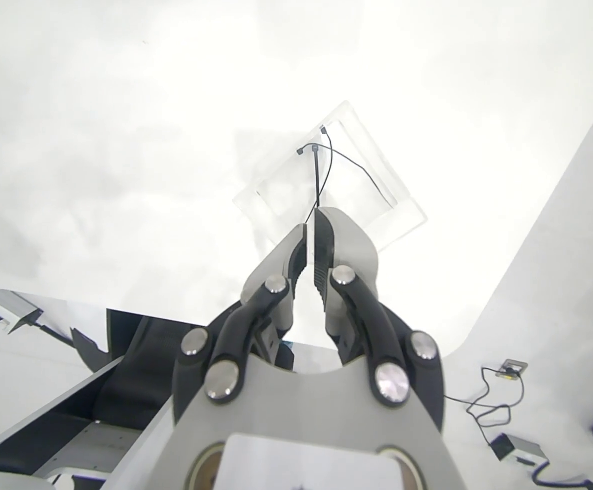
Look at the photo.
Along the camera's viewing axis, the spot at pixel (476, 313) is 23 cm out.
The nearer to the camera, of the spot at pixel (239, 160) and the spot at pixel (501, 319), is the spot at pixel (239, 160).
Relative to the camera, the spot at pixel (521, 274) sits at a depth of 92 cm.
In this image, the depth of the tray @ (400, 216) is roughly 19 cm.
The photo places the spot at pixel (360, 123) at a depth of 16 cm.
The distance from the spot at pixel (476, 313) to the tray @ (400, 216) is 14 cm.
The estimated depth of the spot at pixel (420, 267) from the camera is 21 cm.
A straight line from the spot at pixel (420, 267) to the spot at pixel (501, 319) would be 122 cm long.
